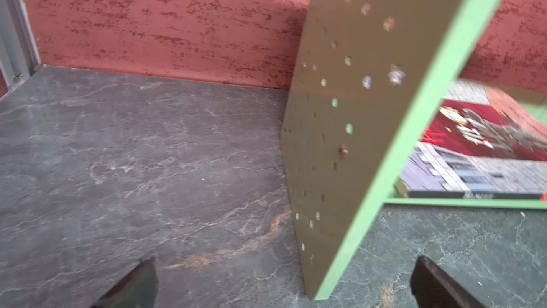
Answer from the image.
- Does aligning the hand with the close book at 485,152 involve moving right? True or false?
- true
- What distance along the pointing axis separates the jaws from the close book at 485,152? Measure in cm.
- roughly 9.0 centimetres
